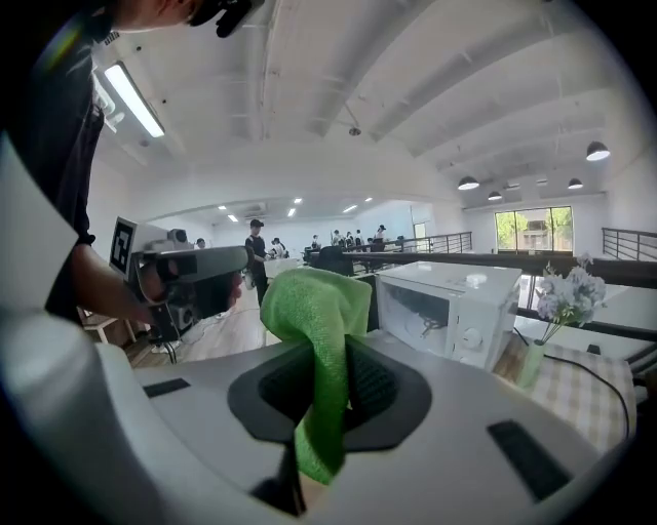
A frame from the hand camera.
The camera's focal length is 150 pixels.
Say whether the spot at pixel (341,214) sits closer to the lens than the green cloth seen at (318,307) does.
No
Which of the spot at pixel (309,228) and the spot at pixel (357,398) is at the greater distance from the camera?
spot at pixel (309,228)
What's the camera depth reading for the spot at pixel (242,203)? Report lengths in feet.
8.3
The spot at pixel (440,312) and the spot at pixel (324,203): which one is nearer to the camera?
spot at pixel (440,312)
Depth estimate for the spot at pixel (440,236), please. Report lengths in feet.
15.0
